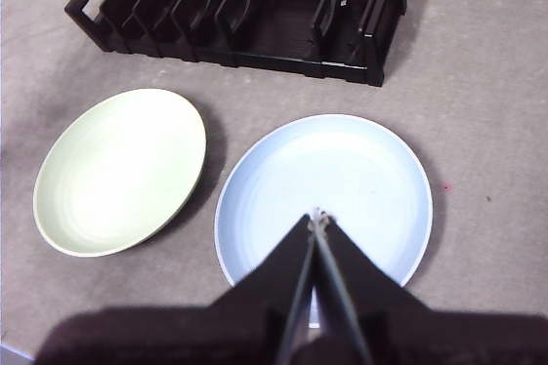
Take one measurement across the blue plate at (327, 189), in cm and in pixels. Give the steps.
True size ≈ 20.3 cm
Edges: (219, 200), (432, 200)
Apparent size = 432 − 219 = 213 px
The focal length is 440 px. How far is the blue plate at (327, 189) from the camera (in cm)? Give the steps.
Depth = focal length × true size ÷ apparent size = 440 × 20.3 ÷ 213 = 41.9 cm
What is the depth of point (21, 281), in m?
0.457
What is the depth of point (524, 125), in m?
0.416
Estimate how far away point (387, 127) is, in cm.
45.2
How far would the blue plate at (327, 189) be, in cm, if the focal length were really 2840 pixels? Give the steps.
Depth = focal length × true size ÷ apparent size = 2840 × 20.3 ÷ 213 = 270.7 cm
